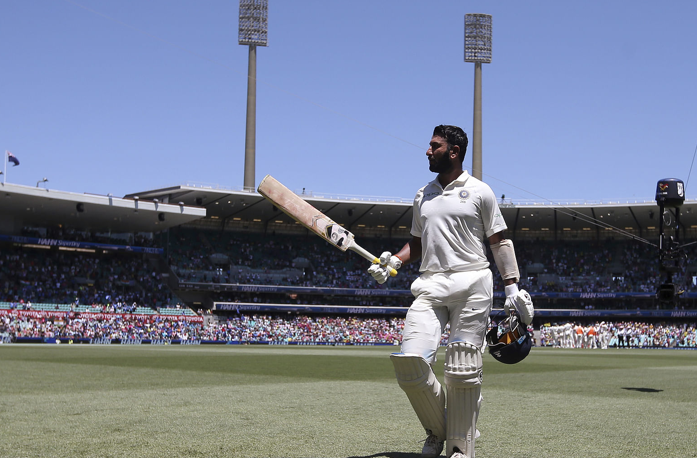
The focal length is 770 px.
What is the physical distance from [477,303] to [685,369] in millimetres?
20662

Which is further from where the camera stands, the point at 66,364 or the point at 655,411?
the point at 66,364

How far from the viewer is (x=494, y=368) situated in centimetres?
2295

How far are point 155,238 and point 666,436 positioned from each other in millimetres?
64918

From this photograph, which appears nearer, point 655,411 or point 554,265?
point 655,411

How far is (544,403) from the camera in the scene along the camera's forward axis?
1134 centimetres

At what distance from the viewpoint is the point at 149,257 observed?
68799 millimetres

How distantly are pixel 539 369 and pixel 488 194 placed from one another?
16.9 metres

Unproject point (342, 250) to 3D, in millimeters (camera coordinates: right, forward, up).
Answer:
(-55, 7329, -204)

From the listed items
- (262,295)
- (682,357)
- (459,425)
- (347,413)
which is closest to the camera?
(459,425)

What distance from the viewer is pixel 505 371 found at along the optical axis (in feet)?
68.2

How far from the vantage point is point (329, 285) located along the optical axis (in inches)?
2835

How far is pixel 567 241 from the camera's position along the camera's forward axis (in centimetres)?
7934

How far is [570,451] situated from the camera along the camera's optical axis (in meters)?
6.49

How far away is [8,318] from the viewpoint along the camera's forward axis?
4813 cm

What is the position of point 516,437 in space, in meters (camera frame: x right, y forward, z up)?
(1.61, 7.48, -2.00)

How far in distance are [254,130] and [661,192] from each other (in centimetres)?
6109

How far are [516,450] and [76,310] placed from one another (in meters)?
51.9

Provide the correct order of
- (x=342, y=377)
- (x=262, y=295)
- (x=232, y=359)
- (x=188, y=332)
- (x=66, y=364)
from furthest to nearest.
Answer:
(x=262, y=295), (x=188, y=332), (x=232, y=359), (x=66, y=364), (x=342, y=377)

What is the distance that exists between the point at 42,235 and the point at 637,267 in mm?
53439

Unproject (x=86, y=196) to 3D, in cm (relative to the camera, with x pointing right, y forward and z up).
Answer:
(-1934, 5609, 238)

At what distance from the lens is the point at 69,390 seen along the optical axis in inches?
504
